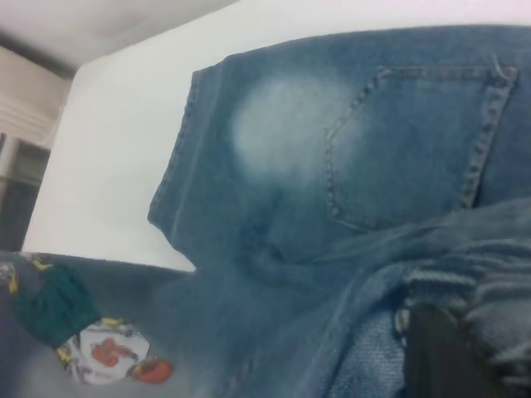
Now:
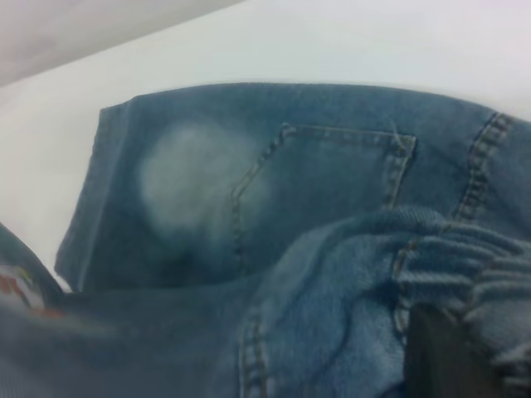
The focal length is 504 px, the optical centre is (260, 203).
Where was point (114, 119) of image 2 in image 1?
[206, 80]
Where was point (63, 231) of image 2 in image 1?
[154, 186]
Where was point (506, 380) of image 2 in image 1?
on the gripper
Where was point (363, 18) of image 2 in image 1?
out of view
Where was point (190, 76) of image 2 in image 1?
[282, 38]
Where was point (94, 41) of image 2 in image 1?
[185, 14]
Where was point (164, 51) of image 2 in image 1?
[256, 16]
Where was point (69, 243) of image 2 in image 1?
[162, 194]
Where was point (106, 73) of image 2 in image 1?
[198, 41]
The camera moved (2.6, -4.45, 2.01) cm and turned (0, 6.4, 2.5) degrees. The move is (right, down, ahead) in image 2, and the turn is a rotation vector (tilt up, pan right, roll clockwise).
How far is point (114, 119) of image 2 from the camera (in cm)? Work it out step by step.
In image 1: (206, 80)
Lens distortion: small
With the camera's turn undone = (206, 80) rotated by (0, -6.4, -2.5) degrees = (143, 81)
Shift in y = 81 - 119 = -38 px
Pixels from centre = 81 - 203 = -122 px
Depth = (focal length * move down - pixels from centre * move ahead) / shift = (504 * (-4.45) - (-122) * 2.01) / (-38) = (-2242.8 - (-245.22)) / (-38) = -1997.58 / (-38) = 52.6 cm
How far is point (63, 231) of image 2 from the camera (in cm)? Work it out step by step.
In image 1: (154, 186)
Lens distortion: small
With the camera's turn undone = (154, 186) rotated by (0, -6.4, -2.5) degrees = (93, 192)
Shift in y = 192 - 231 = -39 px
Pixels from centre = 192 - 203 = -11 px
Depth = (focal length * move down - pixels from centre * move ahead) / shift = (504 * (-4.45) - (-11) * 2.01) / (-39) = (-2242.8 - (-22.11)) / (-39) = -2220.69 / (-39) = 56.9 cm
